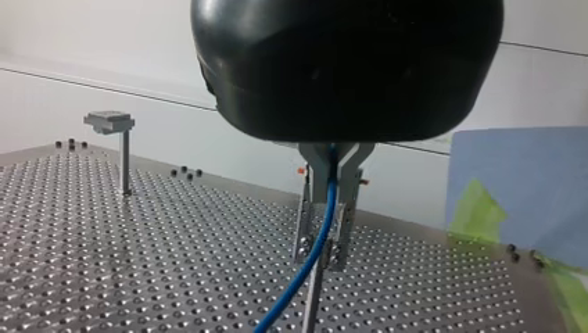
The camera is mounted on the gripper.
1. Is the clip-topped post at (122, 147) nearer to the camera than the thin post at (312, 307), or the other way round?
The thin post.
2. So how far away from us is pixel (211, 115) in this picture?
1.194 meters.
3. How far does the camera sit from pixel (562, 114)?
1.077 meters.
4. Camera distance of pixel (192, 61)?
1.430 meters.
5. distance from camera to pixel (25, 13)?
1.619 meters.
